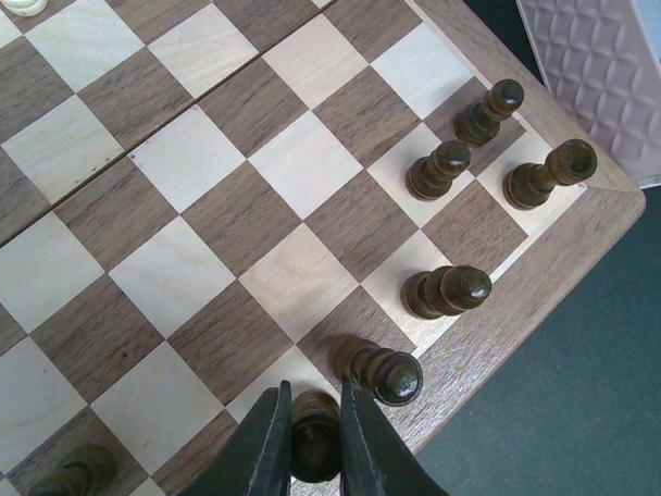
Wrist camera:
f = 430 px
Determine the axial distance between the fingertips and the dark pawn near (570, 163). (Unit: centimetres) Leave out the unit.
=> 6.3
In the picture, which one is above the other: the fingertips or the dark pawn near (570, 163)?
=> The dark pawn near (570, 163).
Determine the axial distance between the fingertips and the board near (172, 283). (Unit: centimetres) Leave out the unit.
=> 5.3
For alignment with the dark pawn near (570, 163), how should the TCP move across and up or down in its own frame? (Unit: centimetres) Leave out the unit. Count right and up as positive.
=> [7.9, 4.2]
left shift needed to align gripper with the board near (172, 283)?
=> Yes.
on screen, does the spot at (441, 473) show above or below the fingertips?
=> Below.
